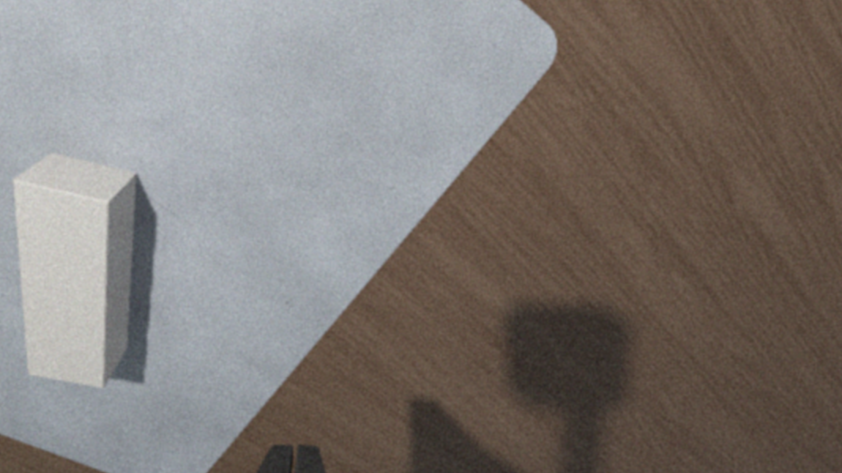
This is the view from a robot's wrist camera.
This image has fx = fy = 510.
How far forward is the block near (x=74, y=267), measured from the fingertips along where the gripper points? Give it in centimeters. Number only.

10.4

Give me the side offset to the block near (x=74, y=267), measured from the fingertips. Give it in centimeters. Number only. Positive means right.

-10.4

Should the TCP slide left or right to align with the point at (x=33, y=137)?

left

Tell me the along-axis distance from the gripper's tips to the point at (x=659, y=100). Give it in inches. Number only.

5.2

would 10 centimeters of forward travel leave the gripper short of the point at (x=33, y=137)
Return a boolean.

true

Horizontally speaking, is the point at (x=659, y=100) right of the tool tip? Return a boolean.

true

